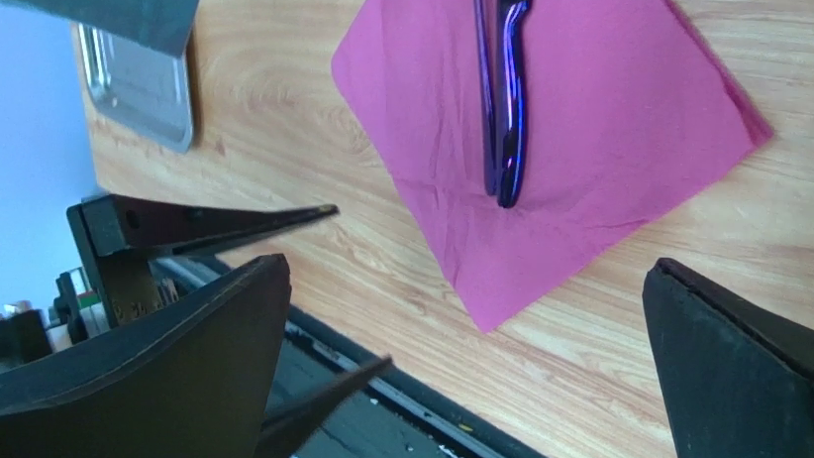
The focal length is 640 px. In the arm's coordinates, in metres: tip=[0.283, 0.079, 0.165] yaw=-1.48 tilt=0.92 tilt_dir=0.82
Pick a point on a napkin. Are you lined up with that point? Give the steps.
Napkin: at (584, 110)
Where the gripper would land if it went straight down: (713, 167)
Gap right in the image ≈ -0.063 m
Gap up in the image ≈ 0.019 m
Image right, in the arm's axes = (cos(yaw), sin(yaw)) = (cos(-1.48), sin(-1.48)) = (0.091, -0.996)
Image up, in the arm's axes = (-sin(yaw), cos(yaw)) = (0.996, 0.091)
Move = gap right × image right + gap up × image up = -0.063 × (0.091, -0.996) + 0.019 × (0.996, 0.091) = (0.013, 0.064) m
Target = tip + move = (0.283, 0.079) + (0.013, 0.064) = (0.296, 0.143) m
Distance to move = √(0.013² + 0.064²) = 0.065 m
Lined up (within 0.02 m)? 0.065 ≥ 0.02, so no
